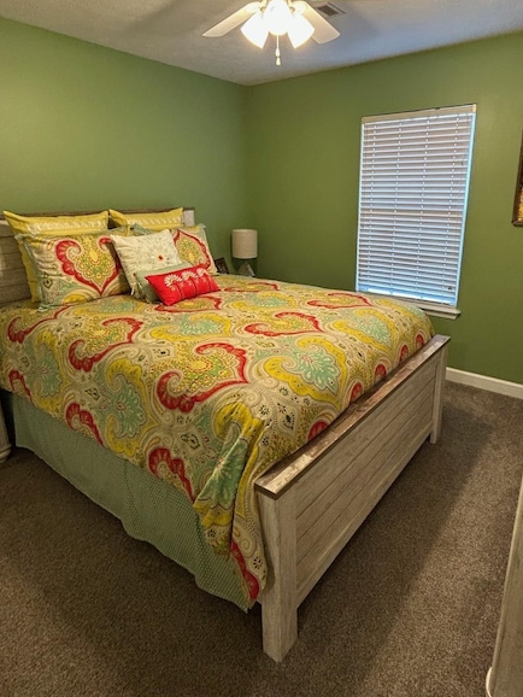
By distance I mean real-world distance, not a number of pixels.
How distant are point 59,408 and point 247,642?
1.22 meters

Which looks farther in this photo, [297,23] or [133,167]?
[133,167]

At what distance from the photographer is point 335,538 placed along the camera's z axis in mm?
1682

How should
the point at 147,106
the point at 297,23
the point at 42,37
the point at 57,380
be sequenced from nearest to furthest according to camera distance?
1. the point at 297,23
2. the point at 57,380
3. the point at 42,37
4. the point at 147,106

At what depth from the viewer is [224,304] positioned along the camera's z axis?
2321 mm

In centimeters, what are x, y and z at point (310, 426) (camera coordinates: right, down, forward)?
(18, 26, 144)

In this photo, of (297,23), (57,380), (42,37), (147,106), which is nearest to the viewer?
(297,23)

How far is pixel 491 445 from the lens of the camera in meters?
2.42

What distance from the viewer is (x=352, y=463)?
5.47 feet

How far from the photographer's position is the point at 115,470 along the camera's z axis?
188cm

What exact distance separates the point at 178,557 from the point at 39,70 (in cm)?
290

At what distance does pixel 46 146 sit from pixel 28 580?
8.08ft

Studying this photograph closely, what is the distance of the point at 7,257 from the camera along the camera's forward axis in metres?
2.55

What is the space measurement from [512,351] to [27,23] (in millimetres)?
3838

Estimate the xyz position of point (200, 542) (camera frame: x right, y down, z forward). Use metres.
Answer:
(-0.21, 0.68, 1.59)

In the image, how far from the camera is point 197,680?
1415mm

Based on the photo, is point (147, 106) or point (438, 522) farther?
point (147, 106)

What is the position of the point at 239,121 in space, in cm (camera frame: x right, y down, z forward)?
(-20, -220, 382)

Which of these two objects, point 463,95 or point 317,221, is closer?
point 463,95

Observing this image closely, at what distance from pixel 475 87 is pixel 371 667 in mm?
3233

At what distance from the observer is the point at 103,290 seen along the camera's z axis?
8.14ft

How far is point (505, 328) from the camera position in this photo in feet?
9.46

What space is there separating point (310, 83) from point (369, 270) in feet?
5.50
